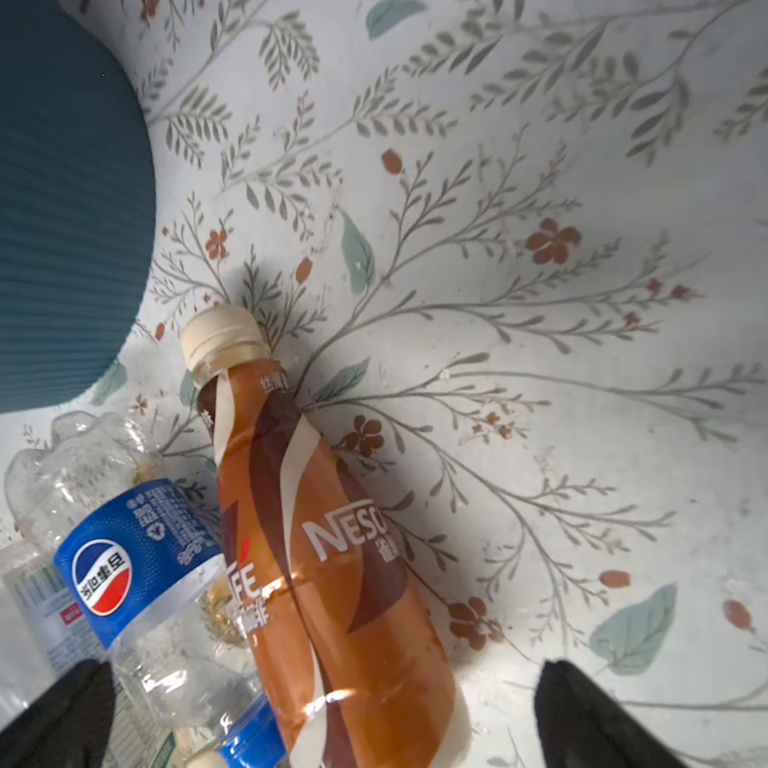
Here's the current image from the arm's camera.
- How far left or right should I steer the arm to line up with the brown coffee bottle seen at (366, 698)?
- Right 1.3 centimetres
- Where does the blue-capped bottle seen at (139, 562) sit laterally compared with the fingertips?
- Left 6.9 centimetres
- how far do I still have to push forward to be even with the brown coffee bottle seen at (366, 698)
- 2.4 centimetres
